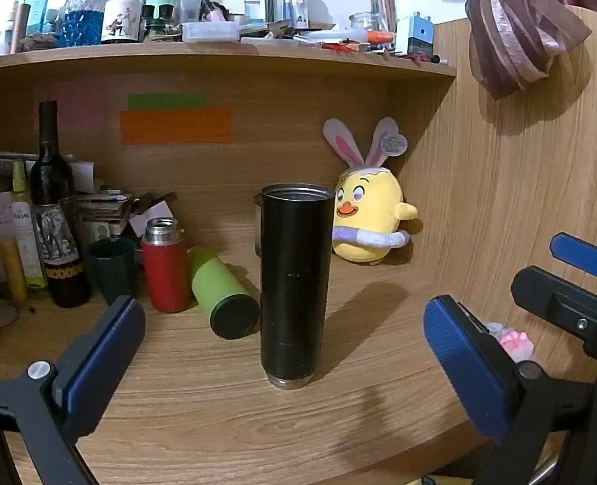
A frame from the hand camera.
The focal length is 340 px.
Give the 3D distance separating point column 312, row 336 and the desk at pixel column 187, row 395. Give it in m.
0.147
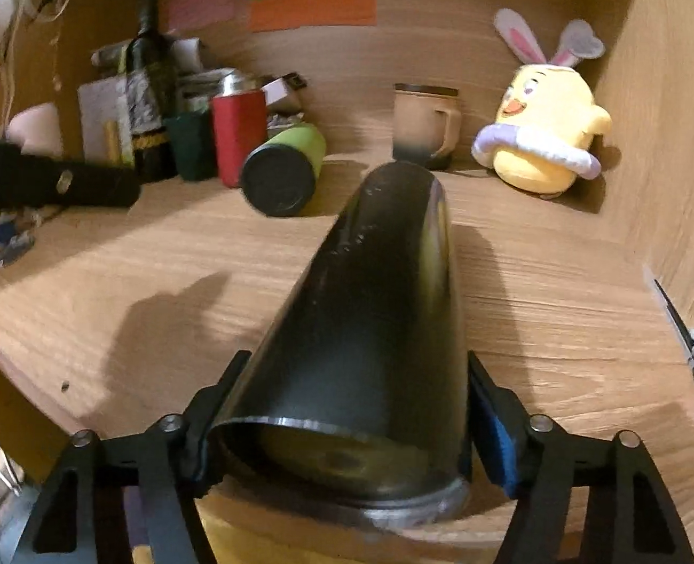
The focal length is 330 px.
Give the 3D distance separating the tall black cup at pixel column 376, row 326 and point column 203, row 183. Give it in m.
0.366
